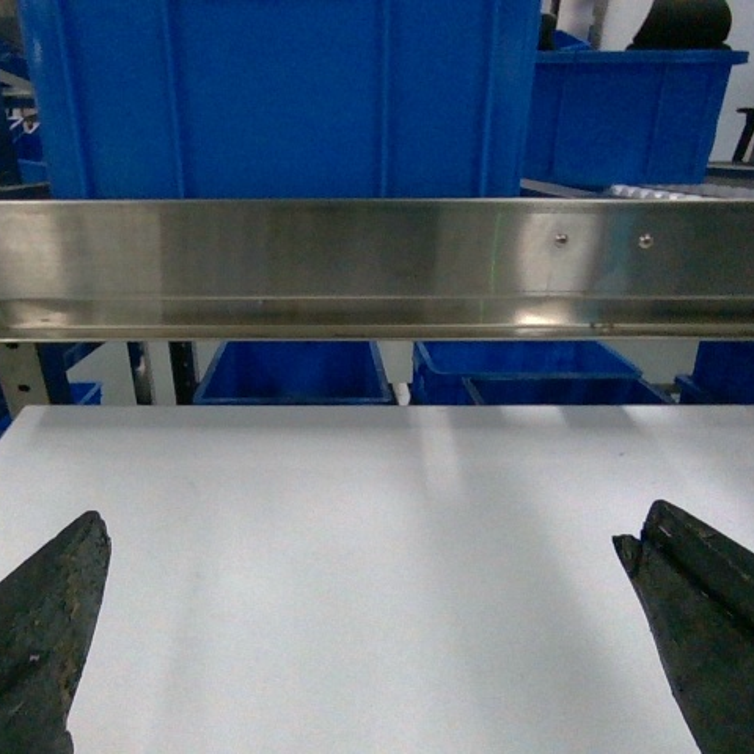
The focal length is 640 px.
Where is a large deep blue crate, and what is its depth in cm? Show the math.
Position in the image: (274, 95)
Endpoints: (36, 98), (530, 98)
Span in pixels = 530 − 36 = 494 px
Real span ≈ 32.3 cm
Depth = focal length × real span / span in pixels = 640 × 32.3 / 494 = 41.8 cm
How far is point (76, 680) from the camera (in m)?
0.090
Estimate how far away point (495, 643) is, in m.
0.336
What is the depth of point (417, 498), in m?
0.441
